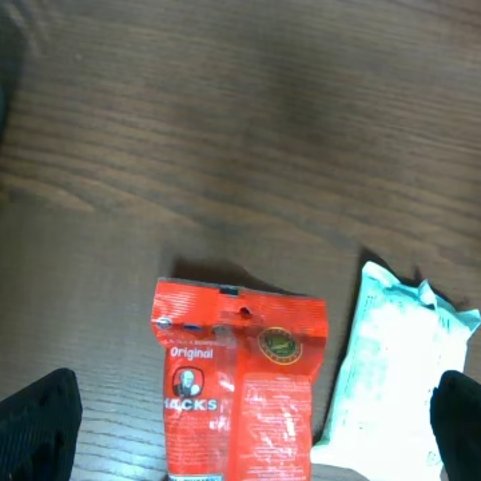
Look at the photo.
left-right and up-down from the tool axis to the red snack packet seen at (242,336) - left: 0.006 m, down: 0.094 m
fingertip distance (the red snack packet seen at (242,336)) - 0.168 m
